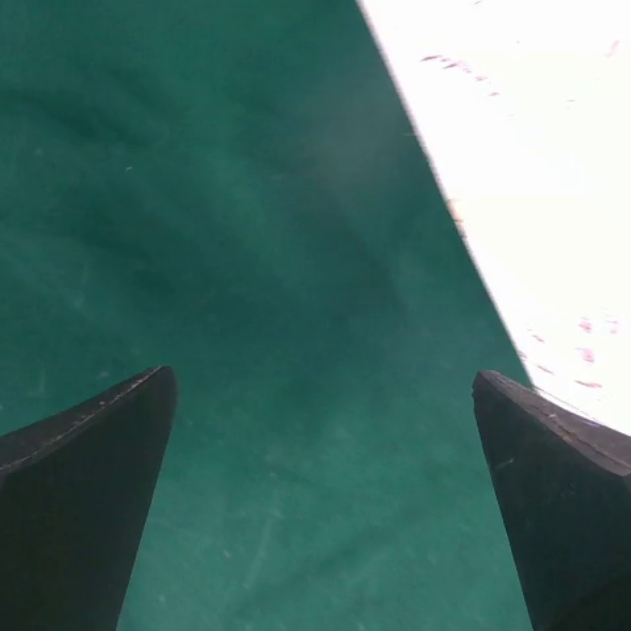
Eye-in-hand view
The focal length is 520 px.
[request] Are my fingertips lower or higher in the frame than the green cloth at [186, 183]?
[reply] lower
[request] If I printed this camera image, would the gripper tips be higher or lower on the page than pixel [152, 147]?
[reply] lower
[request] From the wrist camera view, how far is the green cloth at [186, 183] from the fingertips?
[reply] about 8.0 cm
